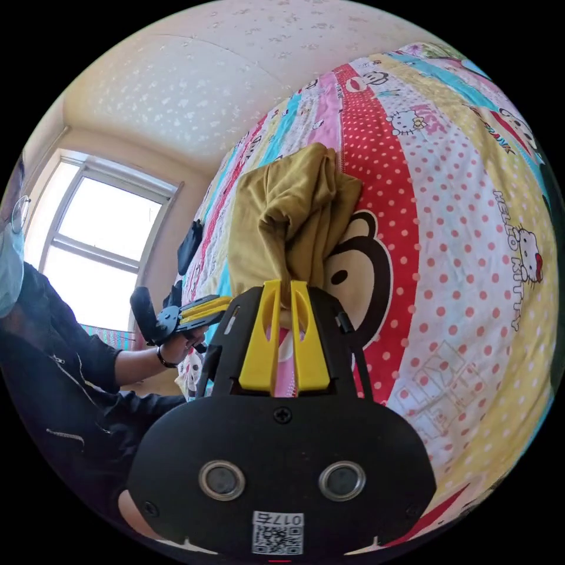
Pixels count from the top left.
The camera sees the surface at (394, 331) at a depth of 12.1 cm.
Seen from the camera, the surface at (340, 171) lies at a depth of 21.1 cm.
Of the two, the surface at (276, 417) and the surface at (411, 327), the one nearest the camera is the surface at (276, 417).
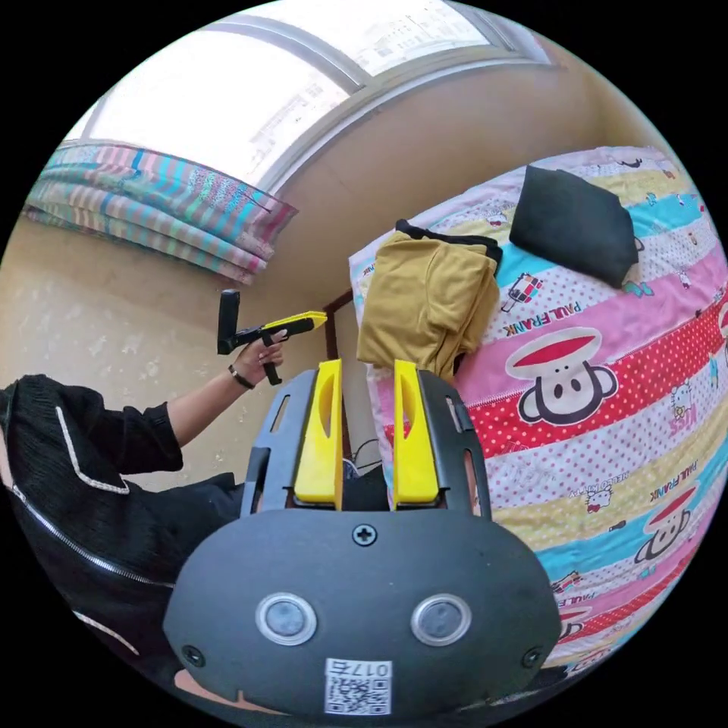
The camera sees the surface at (251, 396) at a depth of 88.1 cm.
Seen from the camera, the surface at (521, 228) lies at a depth of 25.2 cm.
Of the two, the surface at (475, 343) and the surface at (439, 389), the one nearest the camera is the surface at (439, 389).
